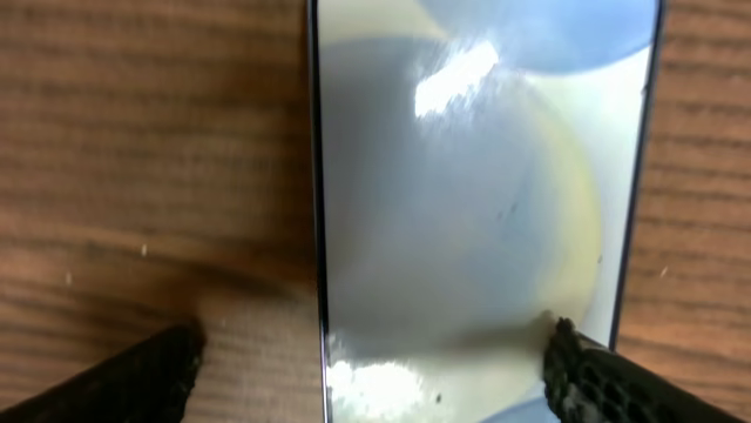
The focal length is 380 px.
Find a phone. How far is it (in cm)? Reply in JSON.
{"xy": [481, 94], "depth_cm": 8.1}
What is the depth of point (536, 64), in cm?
8.0
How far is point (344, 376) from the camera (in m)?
0.095
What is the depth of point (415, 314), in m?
0.092
